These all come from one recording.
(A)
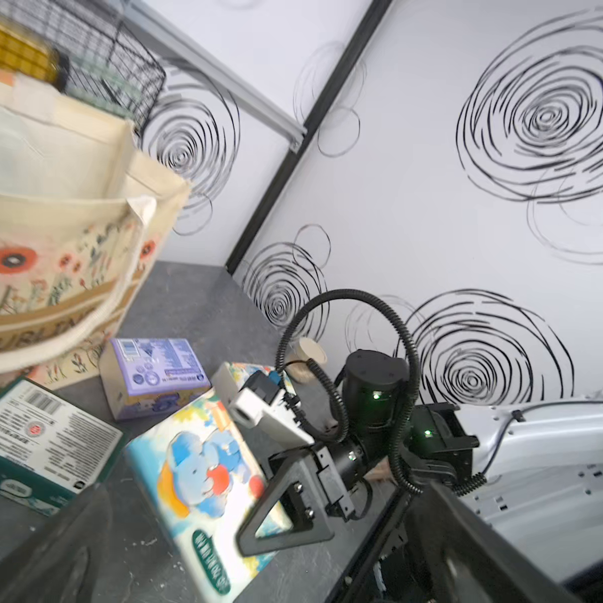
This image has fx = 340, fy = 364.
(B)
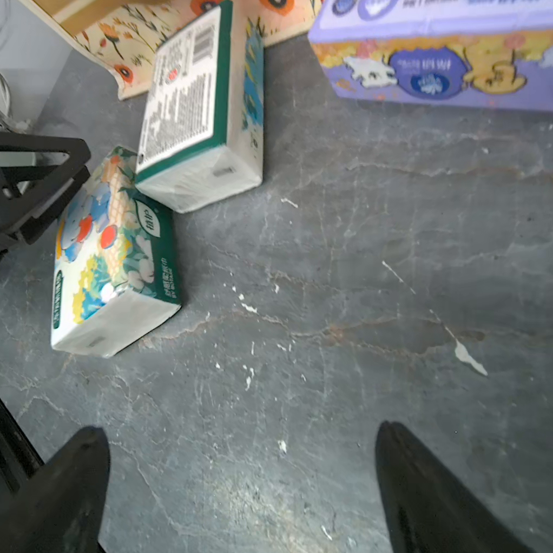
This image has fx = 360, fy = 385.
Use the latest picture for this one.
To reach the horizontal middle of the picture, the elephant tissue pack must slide left.
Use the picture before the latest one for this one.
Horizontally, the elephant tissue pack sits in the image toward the left.
